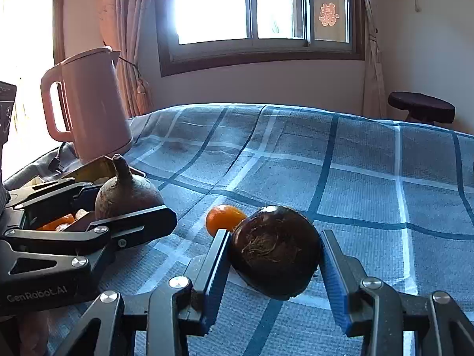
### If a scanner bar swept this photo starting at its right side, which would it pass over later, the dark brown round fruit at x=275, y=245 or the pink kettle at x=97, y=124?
the pink kettle

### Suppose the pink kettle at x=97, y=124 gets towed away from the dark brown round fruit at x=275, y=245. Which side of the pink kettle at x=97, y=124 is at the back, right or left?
right

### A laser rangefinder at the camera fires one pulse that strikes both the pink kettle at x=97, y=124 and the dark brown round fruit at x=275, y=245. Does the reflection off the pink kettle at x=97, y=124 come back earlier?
no

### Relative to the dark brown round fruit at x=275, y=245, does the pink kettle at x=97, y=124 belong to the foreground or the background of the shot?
the background

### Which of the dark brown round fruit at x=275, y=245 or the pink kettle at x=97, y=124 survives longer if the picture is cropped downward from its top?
the dark brown round fruit

